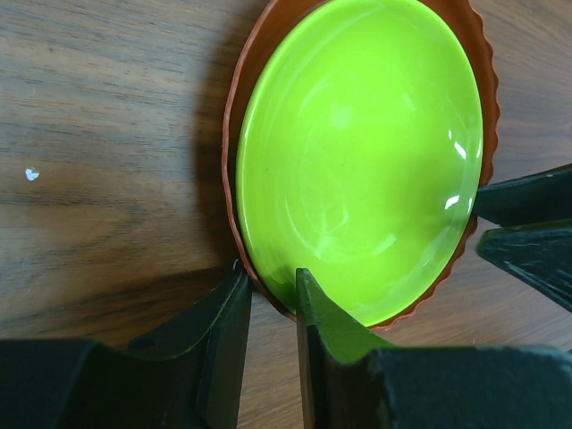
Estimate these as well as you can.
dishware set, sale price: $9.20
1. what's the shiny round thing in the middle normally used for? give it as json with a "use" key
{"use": "holding or serving food"}
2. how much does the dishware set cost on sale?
$9.20
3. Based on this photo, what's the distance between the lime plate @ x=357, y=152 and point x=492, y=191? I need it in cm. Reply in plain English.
The lime plate @ x=357, y=152 and point x=492, y=191 sit about 9.5 centimeters from each other.
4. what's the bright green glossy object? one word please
plate
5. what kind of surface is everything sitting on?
it's all on a brown wooden surface with visible grain.
